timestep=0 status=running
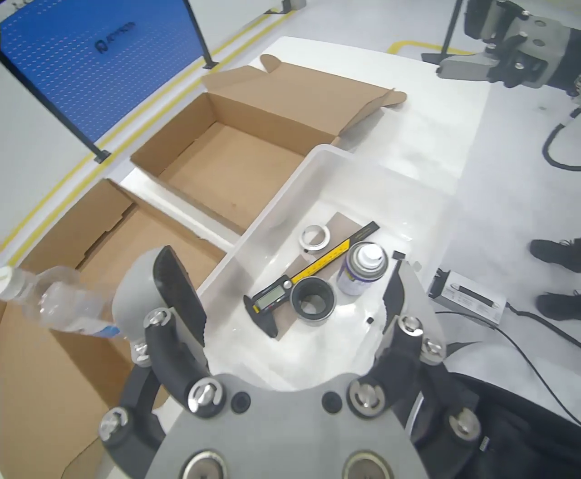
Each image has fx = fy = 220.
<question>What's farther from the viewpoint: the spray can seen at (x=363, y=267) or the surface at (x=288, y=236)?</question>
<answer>The surface at (x=288, y=236) is further away.</answer>
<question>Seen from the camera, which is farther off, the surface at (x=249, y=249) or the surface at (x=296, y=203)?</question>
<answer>Looks like the surface at (x=296, y=203).</answer>
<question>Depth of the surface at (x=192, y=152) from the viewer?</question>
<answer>464mm.</answer>
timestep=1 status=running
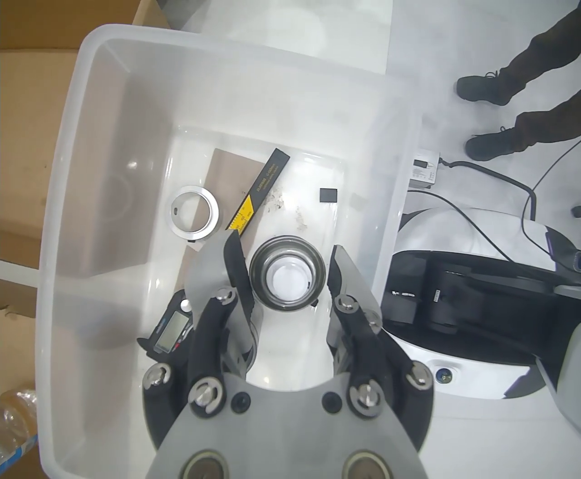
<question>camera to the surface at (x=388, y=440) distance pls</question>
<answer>It's 51mm away.</answer>
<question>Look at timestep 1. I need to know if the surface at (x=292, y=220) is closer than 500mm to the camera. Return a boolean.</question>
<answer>true</answer>
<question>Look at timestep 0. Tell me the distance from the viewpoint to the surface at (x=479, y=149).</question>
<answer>The depth is 1234mm.</answer>
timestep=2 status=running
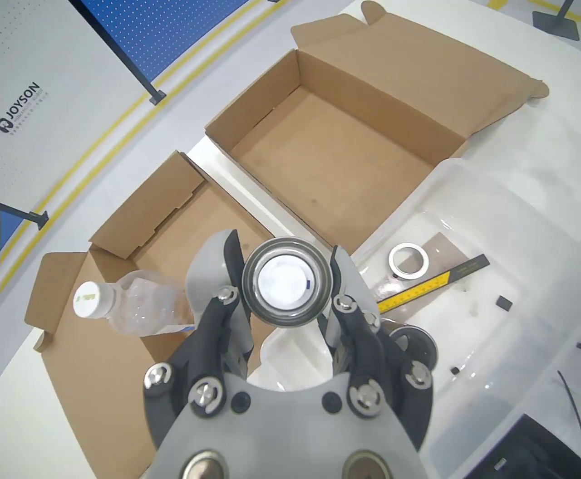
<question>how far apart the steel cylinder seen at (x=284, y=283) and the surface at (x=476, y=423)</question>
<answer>Straight line: 321mm.</answer>
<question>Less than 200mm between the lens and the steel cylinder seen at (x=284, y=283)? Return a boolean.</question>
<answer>true</answer>
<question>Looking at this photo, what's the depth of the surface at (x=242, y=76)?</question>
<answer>It's roughly 1628mm from the lens.</answer>
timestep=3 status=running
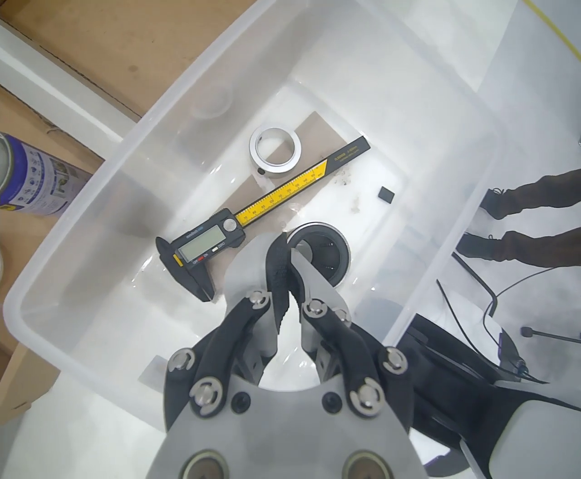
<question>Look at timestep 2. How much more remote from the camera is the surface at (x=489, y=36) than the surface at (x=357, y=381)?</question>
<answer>The gap is 294mm.</answer>
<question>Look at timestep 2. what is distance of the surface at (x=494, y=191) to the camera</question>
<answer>Around 208mm.</answer>
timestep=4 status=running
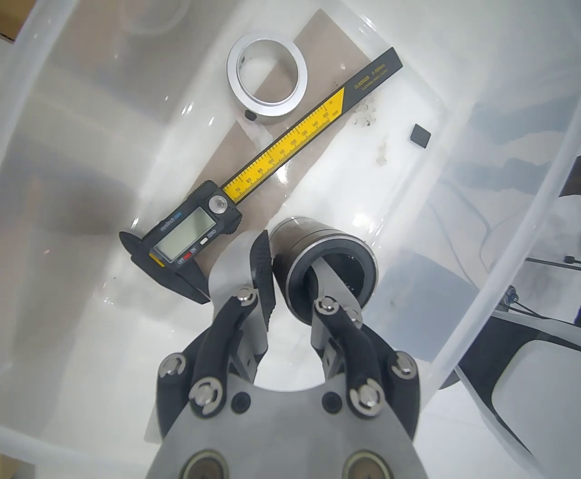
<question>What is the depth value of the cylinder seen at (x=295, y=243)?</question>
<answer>I'd estimate 122mm.</answer>
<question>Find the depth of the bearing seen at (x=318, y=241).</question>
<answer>Looks like 115mm.</answer>
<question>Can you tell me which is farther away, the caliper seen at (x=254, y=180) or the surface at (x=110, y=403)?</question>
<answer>The surface at (x=110, y=403), it's more distant.</answer>
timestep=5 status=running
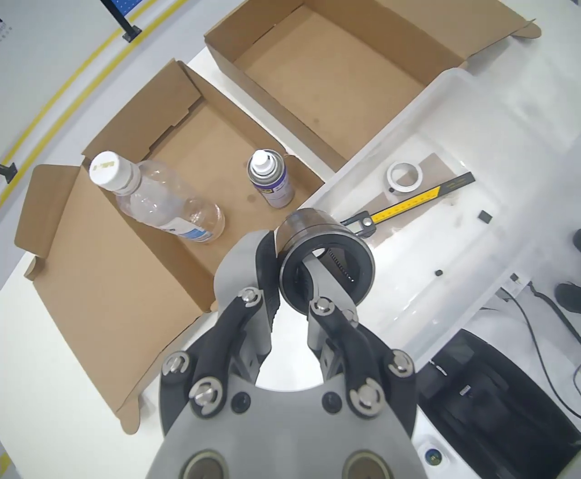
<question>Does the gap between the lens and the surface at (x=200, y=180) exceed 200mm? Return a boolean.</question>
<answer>true</answer>
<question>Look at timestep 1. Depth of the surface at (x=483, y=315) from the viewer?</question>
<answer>Estimated at 617mm.</answer>
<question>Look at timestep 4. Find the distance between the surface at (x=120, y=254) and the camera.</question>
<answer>Looks like 146mm.</answer>
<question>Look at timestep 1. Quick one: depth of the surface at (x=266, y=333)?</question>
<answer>The surface at (x=266, y=333) sits about 219mm away.</answer>
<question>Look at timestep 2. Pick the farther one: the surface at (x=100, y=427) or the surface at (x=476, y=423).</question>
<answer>The surface at (x=100, y=427) lies farther out.</answer>
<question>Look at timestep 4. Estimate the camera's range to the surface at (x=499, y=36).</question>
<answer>It's roughly 168mm from the lens.</answer>
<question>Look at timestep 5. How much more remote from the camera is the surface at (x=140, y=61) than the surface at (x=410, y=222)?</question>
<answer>1143mm farther.</answer>
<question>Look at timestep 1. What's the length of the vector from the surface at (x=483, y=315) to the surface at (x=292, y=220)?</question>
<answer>My estimate is 744mm.</answer>
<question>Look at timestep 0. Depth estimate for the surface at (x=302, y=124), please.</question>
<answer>The depth is 364mm.</answer>
